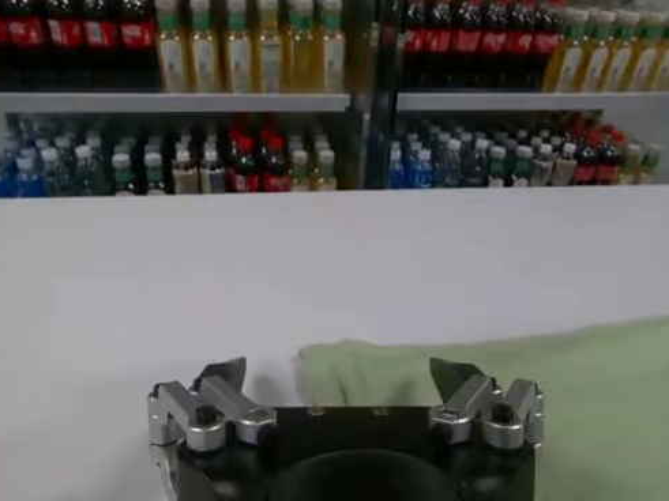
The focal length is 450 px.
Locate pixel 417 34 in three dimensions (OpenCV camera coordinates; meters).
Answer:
(0.192, -0.501, 1.060)

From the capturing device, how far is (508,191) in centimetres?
45.4

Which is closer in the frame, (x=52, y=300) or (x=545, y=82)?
(x=52, y=300)

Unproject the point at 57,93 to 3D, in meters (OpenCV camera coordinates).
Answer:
(-0.588, -0.334, 0.925)

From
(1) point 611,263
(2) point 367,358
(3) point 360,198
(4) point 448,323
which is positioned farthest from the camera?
(3) point 360,198

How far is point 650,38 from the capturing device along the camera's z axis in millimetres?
1187

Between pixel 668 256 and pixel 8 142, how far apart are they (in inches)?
51.70

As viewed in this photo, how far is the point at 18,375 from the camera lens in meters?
0.216

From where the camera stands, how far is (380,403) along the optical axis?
22.4 cm

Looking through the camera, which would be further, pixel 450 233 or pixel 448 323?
pixel 450 233

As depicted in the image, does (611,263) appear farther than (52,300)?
Yes

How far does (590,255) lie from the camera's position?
36.4 cm

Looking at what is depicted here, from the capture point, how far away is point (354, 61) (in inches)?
40.32

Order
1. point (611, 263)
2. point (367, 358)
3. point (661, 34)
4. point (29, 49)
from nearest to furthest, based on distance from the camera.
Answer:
1. point (367, 358)
2. point (611, 263)
3. point (29, 49)
4. point (661, 34)

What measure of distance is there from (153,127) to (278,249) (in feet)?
3.484

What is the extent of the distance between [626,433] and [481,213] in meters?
0.226

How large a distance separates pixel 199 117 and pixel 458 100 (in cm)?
69.1

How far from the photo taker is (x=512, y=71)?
1.166 m

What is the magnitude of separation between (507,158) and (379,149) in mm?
463

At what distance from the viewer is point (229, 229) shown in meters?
0.355

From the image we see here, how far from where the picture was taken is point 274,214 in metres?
0.379

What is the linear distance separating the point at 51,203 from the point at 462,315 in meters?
0.338

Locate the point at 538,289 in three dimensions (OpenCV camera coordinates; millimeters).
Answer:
(142, 27, 319)
